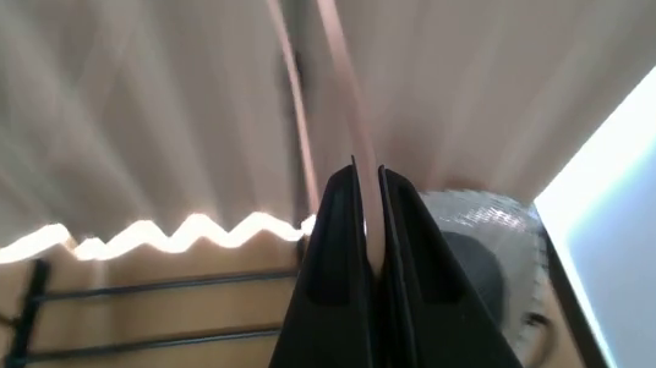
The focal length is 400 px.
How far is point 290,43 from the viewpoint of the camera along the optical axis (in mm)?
755

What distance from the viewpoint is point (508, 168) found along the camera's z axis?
1.163 metres

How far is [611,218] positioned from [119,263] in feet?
4.339

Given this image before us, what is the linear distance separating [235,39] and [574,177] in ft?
3.093

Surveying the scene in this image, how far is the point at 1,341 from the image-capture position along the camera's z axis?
102.4cm

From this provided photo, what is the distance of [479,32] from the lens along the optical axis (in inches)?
32.94

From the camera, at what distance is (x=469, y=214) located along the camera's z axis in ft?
2.967

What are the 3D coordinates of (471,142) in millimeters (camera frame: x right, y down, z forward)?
(413, -118, 1137)

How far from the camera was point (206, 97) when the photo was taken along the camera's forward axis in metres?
0.842

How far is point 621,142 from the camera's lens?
0.916 meters

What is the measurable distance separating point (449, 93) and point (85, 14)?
2.494 feet

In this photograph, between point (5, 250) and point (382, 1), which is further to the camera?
point (5, 250)

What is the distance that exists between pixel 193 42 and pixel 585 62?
863mm

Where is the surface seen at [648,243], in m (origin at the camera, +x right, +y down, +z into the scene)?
(0.726, 0.136, 0.872)

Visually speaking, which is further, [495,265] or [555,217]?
[555,217]

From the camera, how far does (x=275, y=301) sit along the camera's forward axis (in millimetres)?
1110

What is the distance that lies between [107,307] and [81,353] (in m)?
0.124

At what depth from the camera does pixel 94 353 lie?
101.6cm

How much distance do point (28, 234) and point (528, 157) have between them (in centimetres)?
141.5

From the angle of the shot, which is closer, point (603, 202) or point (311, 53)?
point (311, 53)

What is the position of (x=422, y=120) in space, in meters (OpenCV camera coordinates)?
(0.250, -0.165, 1.047)
